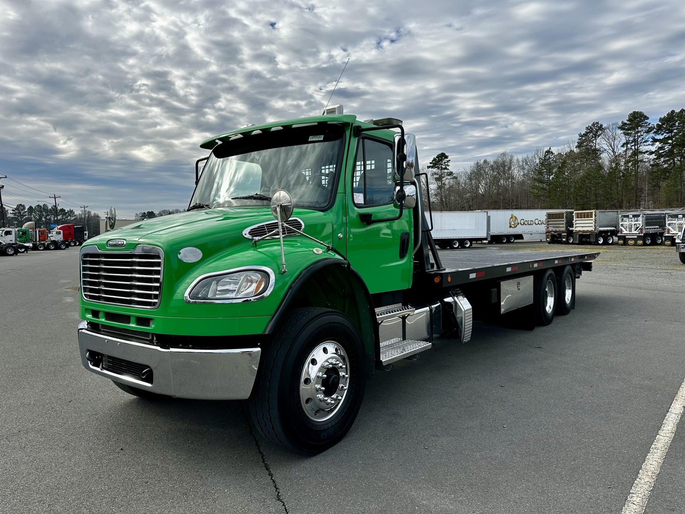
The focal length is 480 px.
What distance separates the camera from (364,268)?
4266mm

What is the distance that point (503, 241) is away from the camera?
47.6 meters

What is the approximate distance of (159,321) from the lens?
10.1 feet

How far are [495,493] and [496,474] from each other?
9.5 inches

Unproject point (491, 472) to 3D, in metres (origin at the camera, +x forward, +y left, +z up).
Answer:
(3.13, -0.96, -1.39)

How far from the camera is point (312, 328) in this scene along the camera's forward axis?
130 inches

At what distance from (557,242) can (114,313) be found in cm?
4966

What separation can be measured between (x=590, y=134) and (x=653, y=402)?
85.2 meters

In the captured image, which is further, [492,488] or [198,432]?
[198,432]

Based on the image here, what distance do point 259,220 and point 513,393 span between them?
302cm

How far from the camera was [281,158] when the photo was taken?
4.26 metres

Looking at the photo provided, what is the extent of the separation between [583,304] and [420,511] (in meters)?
9.06

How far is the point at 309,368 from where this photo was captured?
338 cm

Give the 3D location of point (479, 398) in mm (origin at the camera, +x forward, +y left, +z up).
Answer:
(4598, -1300, -1342)

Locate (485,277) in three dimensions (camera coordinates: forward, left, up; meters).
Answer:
(6.16, -1.82, -0.25)

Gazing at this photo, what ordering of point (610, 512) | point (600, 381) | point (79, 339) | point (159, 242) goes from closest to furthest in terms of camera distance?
point (610, 512)
point (159, 242)
point (79, 339)
point (600, 381)

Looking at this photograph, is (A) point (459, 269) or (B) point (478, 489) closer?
(B) point (478, 489)

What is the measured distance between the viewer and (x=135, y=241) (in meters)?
3.27

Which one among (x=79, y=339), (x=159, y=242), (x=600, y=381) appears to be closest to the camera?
(x=159, y=242)

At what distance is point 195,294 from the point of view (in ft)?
9.91

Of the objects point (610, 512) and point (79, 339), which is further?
point (79, 339)

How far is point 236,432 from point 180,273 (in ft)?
4.83

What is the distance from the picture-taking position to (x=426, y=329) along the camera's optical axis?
5066 mm
